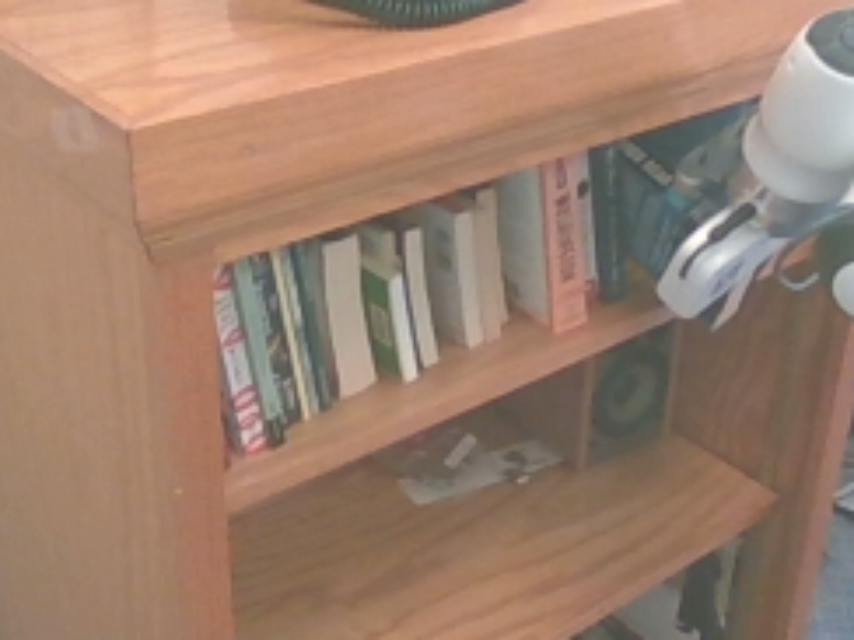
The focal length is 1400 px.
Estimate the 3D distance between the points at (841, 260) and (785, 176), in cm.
11.0
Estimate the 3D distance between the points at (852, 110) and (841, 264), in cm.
10.3
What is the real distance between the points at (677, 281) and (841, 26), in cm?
23.1
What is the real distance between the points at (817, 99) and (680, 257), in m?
0.17
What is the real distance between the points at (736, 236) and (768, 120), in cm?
10.3
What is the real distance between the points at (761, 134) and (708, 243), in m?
0.09
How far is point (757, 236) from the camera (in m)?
1.04
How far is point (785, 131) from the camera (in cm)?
95.5
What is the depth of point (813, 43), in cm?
92.0
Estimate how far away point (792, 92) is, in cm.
93.5
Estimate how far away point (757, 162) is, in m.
1.00
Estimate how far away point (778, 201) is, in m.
1.00
